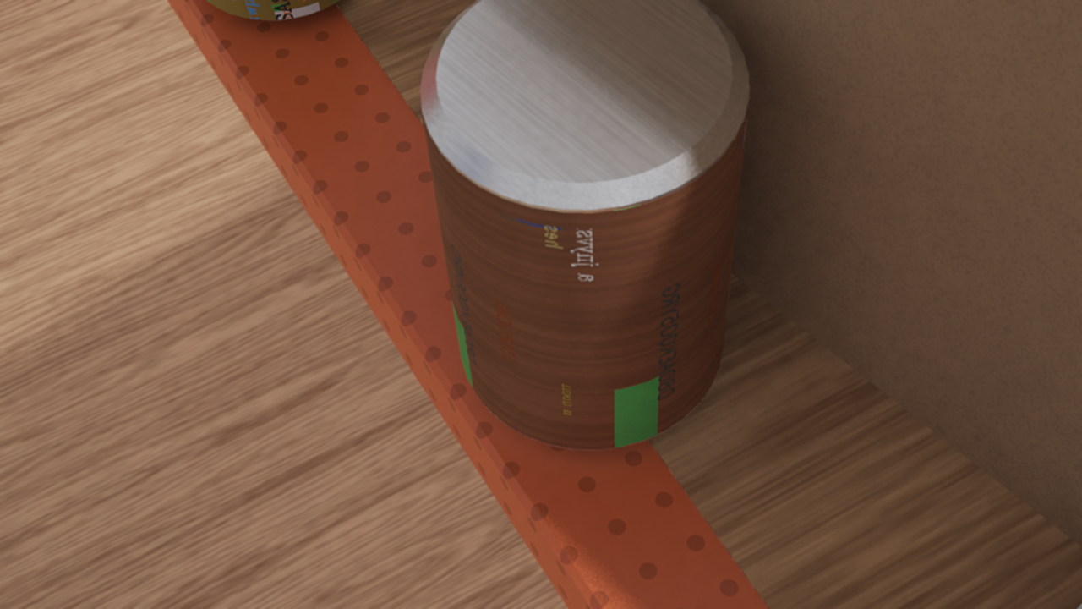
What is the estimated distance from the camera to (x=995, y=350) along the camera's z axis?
1.153 ft

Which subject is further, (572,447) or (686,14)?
(572,447)

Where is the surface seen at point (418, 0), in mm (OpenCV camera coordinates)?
(-42, -104, 500)

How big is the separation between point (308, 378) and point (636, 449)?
1075mm

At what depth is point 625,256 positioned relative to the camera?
0.322 metres

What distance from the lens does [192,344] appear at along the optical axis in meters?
1.470

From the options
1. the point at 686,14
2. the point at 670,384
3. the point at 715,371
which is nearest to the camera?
the point at 686,14

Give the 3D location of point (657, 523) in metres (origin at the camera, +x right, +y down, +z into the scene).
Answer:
(0.030, 0.057, 0.383)

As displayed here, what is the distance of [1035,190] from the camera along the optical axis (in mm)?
308

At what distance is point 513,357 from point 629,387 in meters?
0.030

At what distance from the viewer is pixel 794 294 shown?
1.338 ft

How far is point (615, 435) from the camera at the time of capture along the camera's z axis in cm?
38.5

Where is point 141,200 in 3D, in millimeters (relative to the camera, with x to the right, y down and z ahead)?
(-432, -113, 1583)

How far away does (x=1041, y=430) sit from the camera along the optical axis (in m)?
0.357

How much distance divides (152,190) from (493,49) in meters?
1.326

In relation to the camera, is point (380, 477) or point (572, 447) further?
point (380, 477)

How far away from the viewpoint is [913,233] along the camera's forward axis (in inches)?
13.73

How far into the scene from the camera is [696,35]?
330mm

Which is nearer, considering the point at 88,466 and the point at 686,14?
the point at 686,14

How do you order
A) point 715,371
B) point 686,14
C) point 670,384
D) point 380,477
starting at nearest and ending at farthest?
point 686,14
point 670,384
point 715,371
point 380,477

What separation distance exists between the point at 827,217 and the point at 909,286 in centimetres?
2.7

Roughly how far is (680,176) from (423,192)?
0.157 metres

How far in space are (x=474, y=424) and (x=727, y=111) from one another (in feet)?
0.423
